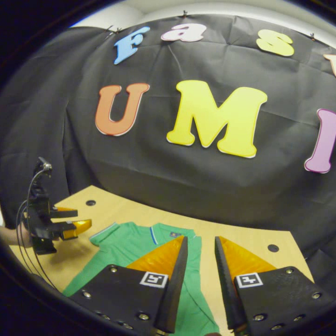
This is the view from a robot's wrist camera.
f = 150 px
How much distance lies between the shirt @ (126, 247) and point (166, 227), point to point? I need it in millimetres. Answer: 195
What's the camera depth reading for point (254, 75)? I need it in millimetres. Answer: 405
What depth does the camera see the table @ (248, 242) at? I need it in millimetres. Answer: 453
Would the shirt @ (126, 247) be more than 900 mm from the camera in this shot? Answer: no
